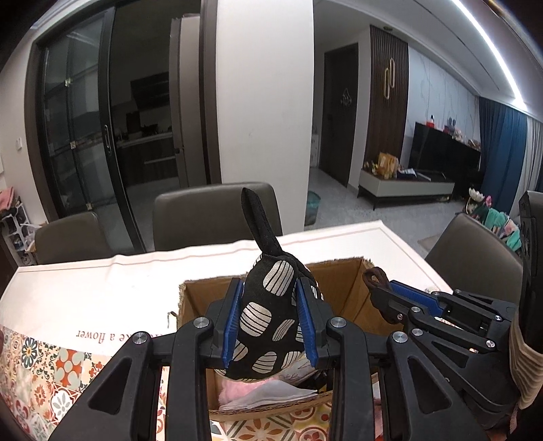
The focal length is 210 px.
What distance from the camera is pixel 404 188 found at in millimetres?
2167

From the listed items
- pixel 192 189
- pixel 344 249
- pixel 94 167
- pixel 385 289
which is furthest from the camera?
pixel 94 167

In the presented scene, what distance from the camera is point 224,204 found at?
1.901 ft

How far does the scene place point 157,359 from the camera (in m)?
0.061

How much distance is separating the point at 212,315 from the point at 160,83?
3.562 m

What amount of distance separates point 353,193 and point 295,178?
5.225 feet

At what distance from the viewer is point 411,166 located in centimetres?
235.2

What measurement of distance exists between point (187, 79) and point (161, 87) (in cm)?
213.8

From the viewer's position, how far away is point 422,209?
234.8cm

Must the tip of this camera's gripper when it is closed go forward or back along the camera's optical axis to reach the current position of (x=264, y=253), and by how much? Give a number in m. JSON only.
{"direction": "back", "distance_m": 0.028}

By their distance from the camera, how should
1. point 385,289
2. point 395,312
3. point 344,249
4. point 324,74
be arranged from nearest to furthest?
point 395,312 → point 385,289 → point 344,249 → point 324,74

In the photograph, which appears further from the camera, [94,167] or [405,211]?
[405,211]

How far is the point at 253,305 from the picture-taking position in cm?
9.7

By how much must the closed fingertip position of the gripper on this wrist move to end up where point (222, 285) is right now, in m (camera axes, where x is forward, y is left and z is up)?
(0.101, 0.054, -0.028)

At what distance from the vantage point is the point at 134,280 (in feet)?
1.345

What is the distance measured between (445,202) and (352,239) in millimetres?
3540

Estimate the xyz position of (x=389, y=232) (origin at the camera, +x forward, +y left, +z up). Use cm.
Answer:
(57.7, -37.8, -0.5)

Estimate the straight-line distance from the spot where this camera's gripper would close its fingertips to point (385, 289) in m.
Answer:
0.092

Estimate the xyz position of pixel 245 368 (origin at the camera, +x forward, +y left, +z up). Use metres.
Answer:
(0.101, 0.014, -0.080)

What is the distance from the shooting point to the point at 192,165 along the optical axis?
53.47 inches

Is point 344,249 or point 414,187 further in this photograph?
point 414,187

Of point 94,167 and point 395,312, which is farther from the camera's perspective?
point 94,167

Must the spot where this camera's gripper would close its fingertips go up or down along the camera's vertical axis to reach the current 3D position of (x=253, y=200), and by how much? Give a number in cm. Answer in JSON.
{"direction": "up", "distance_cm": 4.9}

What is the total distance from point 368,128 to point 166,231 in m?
2.466

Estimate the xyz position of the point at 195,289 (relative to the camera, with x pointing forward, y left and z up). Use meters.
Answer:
(0.225, 0.085, -0.068)

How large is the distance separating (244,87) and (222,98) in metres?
0.142

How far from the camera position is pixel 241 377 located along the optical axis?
102mm
